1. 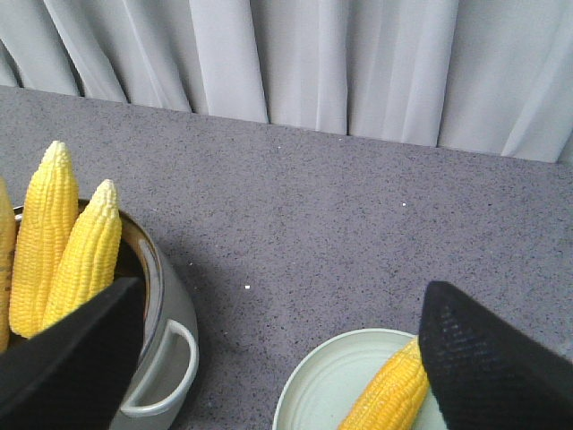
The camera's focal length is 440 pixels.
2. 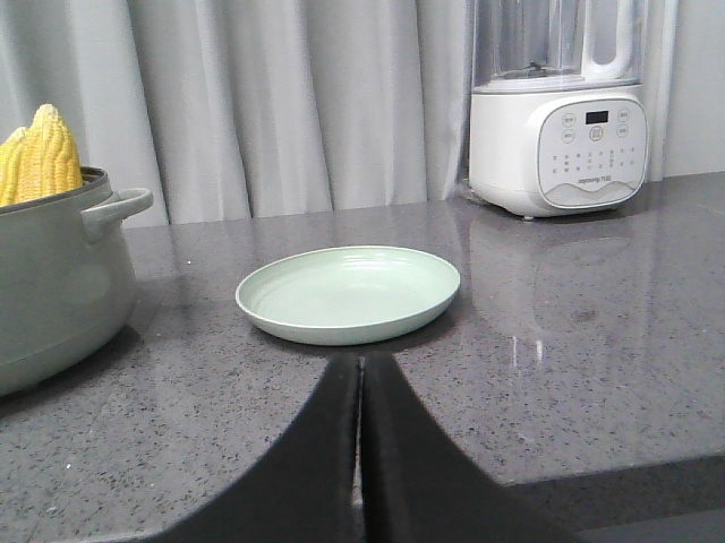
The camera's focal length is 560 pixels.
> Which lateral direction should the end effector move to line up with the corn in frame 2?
left
